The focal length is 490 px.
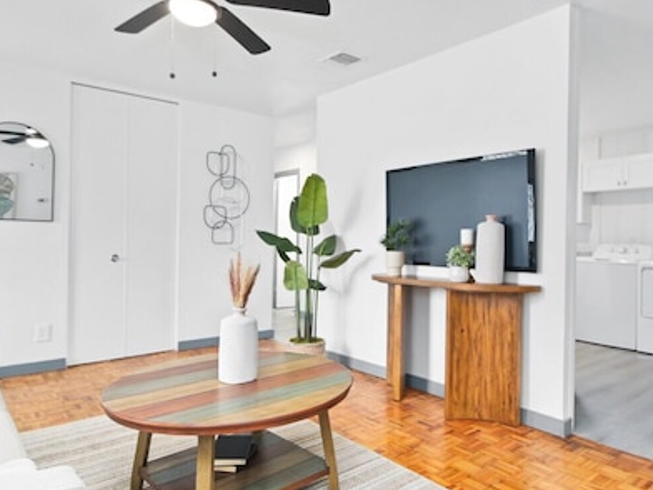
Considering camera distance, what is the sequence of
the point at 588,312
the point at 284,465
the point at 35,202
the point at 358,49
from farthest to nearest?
the point at 588,312, the point at 35,202, the point at 358,49, the point at 284,465

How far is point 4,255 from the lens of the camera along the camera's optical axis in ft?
14.0

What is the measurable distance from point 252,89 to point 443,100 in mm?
1946

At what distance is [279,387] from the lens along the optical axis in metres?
2.11

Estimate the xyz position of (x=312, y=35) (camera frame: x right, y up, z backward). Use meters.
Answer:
(-0.08, 1.43, -3.37)

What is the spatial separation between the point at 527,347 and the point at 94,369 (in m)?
3.60

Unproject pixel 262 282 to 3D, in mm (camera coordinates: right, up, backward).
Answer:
(-704, -426, -5761)

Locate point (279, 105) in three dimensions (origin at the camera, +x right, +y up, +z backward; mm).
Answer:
(-472, 1456, -5202)

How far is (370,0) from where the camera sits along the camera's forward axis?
9.31 ft

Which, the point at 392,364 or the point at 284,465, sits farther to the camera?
the point at 392,364

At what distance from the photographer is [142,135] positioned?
4.91 metres

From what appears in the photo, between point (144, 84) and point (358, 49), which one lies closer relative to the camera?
point (358, 49)

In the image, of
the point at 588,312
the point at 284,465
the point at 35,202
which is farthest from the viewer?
the point at 588,312

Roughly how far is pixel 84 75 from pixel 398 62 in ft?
9.00

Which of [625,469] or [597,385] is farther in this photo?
[597,385]

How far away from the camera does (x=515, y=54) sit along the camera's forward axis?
303 cm

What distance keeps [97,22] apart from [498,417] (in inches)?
142

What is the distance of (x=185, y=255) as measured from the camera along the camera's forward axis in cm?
514

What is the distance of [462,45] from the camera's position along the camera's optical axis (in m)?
3.37

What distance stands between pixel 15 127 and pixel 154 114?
44.7 inches

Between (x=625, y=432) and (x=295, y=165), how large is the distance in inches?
233

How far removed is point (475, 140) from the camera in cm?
331

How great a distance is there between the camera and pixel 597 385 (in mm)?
3706
